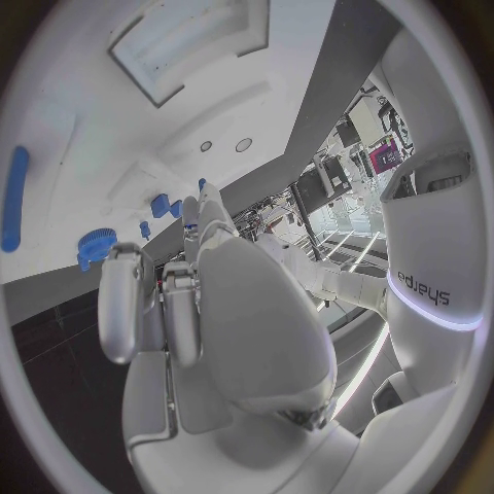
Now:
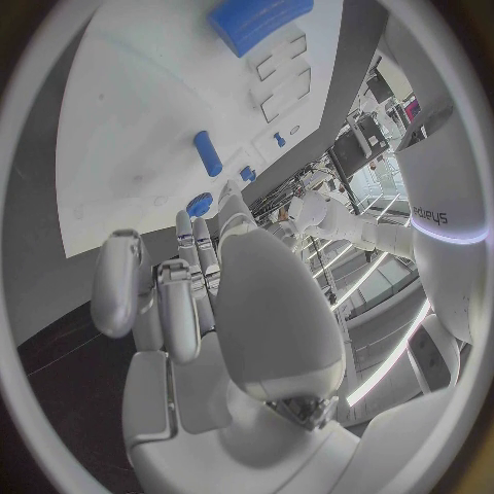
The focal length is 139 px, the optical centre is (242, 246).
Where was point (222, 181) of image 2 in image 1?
[125, 214]
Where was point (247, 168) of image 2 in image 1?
[162, 197]
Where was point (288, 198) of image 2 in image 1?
[245, 230]
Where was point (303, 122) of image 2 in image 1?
[258, 138]
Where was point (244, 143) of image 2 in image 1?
[137, 155]
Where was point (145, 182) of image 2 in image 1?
out of view
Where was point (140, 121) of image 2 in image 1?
out of view
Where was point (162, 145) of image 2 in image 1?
out of view
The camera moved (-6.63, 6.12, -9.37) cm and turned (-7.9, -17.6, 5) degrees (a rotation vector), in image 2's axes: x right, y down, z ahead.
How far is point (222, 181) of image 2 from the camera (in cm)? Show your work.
Match in image 1: (125, 214)
Lens distortion: too large to triangulate
Estimated depth ≈ 26.9 cm
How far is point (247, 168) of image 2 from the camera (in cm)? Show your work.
Match in image 1: (162, 197)
Lens distortion: too large to triangulate
Estimated depth ≈ 26.2 cm
